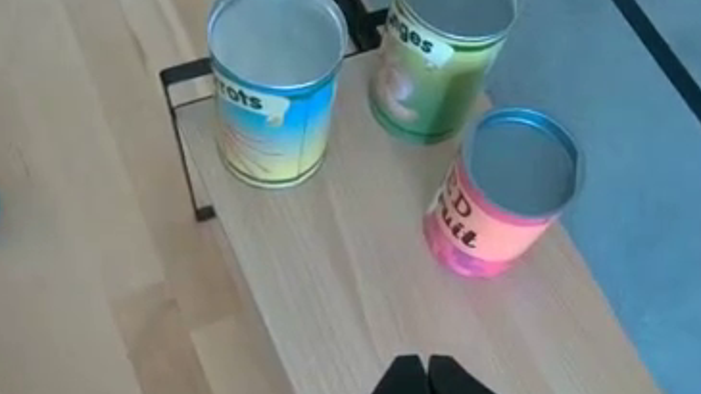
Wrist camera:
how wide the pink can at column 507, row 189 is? 0.056 m
